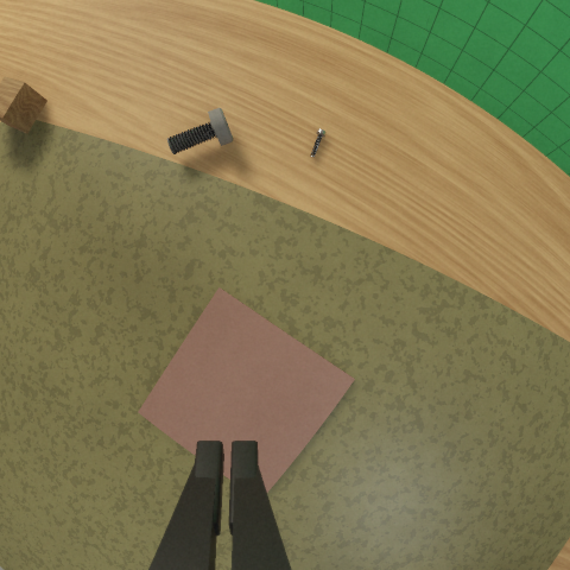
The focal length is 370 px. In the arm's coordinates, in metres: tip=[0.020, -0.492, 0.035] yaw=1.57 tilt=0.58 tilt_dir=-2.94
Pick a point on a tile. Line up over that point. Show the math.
Tile: pixel (245, 387)
Going straight down, the gripper lands at: (255, 399)
Error right in the image ≈ -0.005 m
Error up in the image ≈ 0.007 m
Image right, in the arm's axes = (cos(yaw), sin(yaw)) = (cos(1.57), sin(1.57)) = (0.001, 1.000)
Image up, in the arm's axes = (-sin(yaw), cos(yaw)) = (-1.000, 0.001)
Move = error right × image right + error up × image up = -0.005 × (0.001, 1.000) + 0.007 × (-1.000, 0.001) = (-0.007, -0.005) m
New position = tip + move = (0.020, -0.492) + (-0.007, -0.005) = (0.013, -0.497) m
Distance to move = √((-0.007)² + (-0.005)²) = 0.009 m
Lined up before the move (within 0.02 m)? 0.009 < 0.02, so yes
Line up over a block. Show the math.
Block: pixel (16, 105)
Going straight down, the gripper lands at: (255, 399)
Error right in the image ≈ -0.172 m
Error up in the image ≈ 0.203 m
Image right, in the arm's axes = (cos(yaw), sin(yaw)) = (cos(1.57), sin(1.57)) = (0.001, 1.000)
Image up, in the arm's axes = (-sin(yaw), cos(yaw)) = (-1.000, 0.001)
Move = error right × image right + error up × image up = -0.172 × (0.001, 1.000) + 0.203 × (-1.000, 0.001) = (-0.203, -0.172) m
New position = tip + move = (0.020, -0.492) + (-0.203, -0.172) = (-0.183, -0.664) m
Distance to move = √((-0.203)² + (-0.172)²) = 0.266 m
Lined up before the move (within 0.02 m)? 0.266 ≥ 0.02, so no
